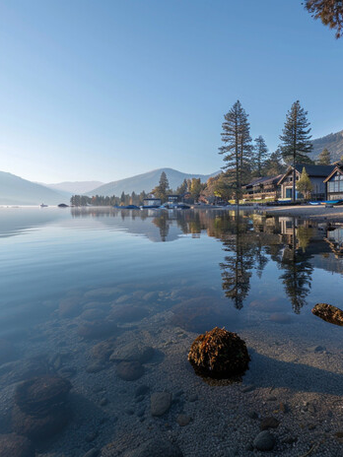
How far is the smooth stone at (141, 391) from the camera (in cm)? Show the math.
Endpoints: (134, 392), (149, 388)
Real span: about 21.9 cm
Span in the image = sqrt((149 - 134)^2 + (392 - 388)^2) = 16 px
Focal length: about 250 px
Distance from the camera = focal length * real span / span in the image = 250 * 21.9 / 16 = 342.2 cm
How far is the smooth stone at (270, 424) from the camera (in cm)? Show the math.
Endpoints: (259, 424), (279, 421)
Real span: about 22.4 cm
Span in the image = sqrt((279 - 259)^2 + (424 - 421)^2) = 20 px
Distance from the camera = focal length * real span / span in the image = 250 * 22.4 / 20 = 280.0 cm
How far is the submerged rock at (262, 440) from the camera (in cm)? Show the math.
Endpoints: (253, 441), (275, 441)
Real span: about 22.8 cm
Span in the image = 275 - 253 = 22 px
Distance from the camera = focal length * real span / span in the image = 250 * 22.8 / 22 = 259.1 cm
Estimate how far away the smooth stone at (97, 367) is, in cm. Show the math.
Endpoints: (87, 370), (105, 362)
Real span: about 33.5 cm
Span in the image = sqrt((105 - 87)^2 + (370 - 362)^2) = 20 px
Distance from the camera = focal length * real span / span in the image = 250 * 33.5 / 20 = 418.8 cm
